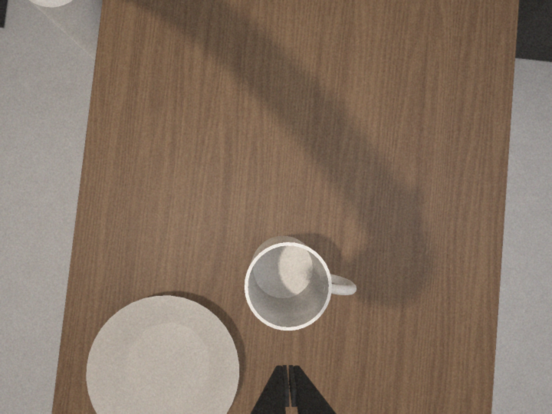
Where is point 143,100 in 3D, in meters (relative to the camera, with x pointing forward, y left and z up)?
(0.396, 0.174, 0.141)

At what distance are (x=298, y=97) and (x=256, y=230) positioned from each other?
0.609ft

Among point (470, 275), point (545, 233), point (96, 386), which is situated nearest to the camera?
point (96, 386)

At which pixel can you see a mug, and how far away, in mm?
(290, 284), 389 mm

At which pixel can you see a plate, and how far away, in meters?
(162, 360), 0.381 meters

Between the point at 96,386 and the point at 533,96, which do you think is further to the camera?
the point at 533,96

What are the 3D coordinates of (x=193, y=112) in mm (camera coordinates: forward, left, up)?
(398, 109, 125)

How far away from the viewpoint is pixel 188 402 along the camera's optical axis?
379 mm

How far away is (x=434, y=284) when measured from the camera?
0.398 meters

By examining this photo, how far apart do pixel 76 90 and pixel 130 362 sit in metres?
1.073

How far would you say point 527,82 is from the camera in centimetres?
112.4

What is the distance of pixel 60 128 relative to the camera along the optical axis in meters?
1.072

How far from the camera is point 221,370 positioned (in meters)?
0.375

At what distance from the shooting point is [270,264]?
38.9 cm

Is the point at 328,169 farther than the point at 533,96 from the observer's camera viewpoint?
No

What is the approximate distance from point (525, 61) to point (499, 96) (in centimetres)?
103.4

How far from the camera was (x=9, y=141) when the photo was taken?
41.94 inches

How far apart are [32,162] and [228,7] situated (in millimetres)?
1043

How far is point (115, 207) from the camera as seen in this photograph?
0.390 meters
